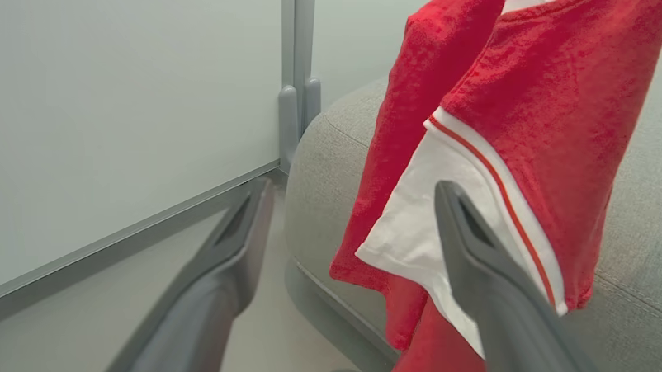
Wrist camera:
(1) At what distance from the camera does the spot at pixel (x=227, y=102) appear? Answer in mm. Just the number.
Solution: 725
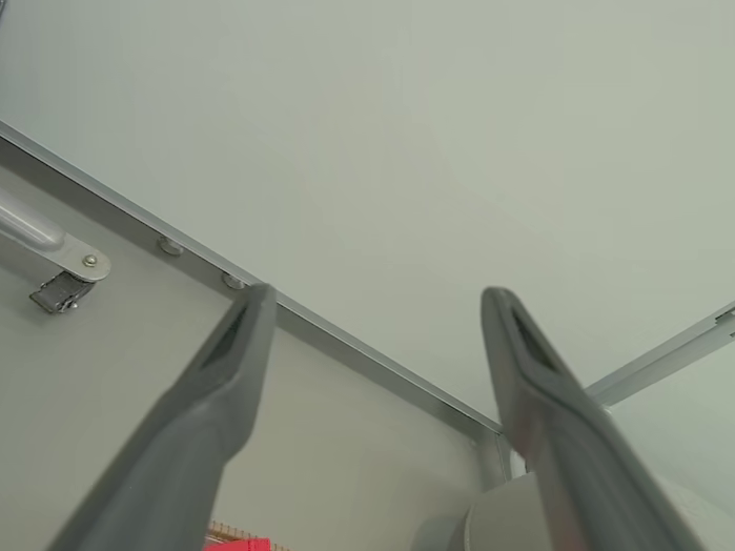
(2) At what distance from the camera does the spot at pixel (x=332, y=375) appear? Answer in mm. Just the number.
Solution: 885
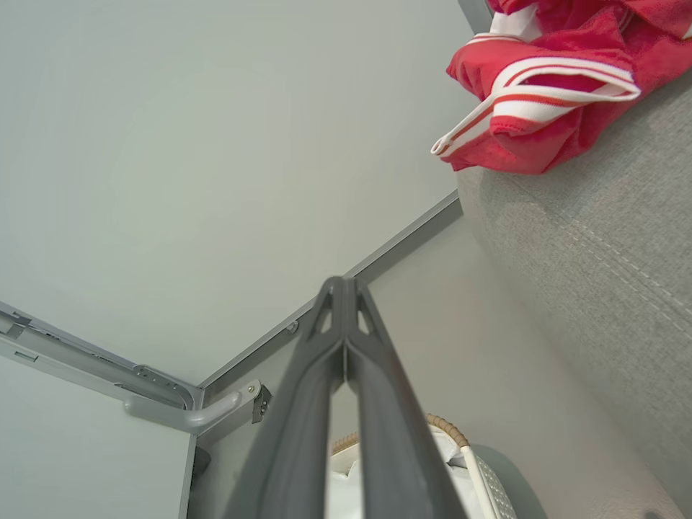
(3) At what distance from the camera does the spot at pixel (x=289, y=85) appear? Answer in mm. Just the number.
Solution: 583
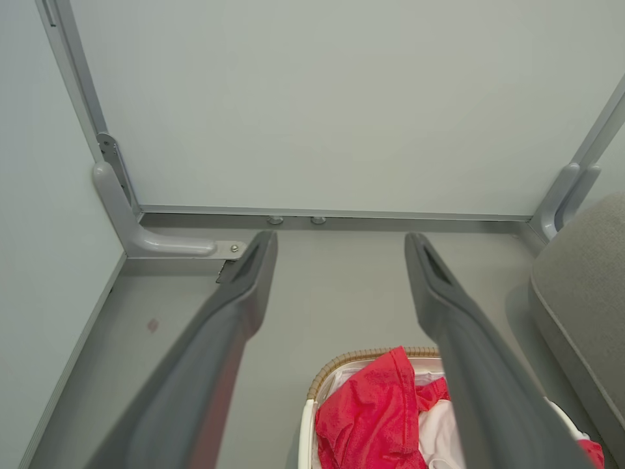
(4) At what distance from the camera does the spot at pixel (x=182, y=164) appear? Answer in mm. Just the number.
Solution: 676
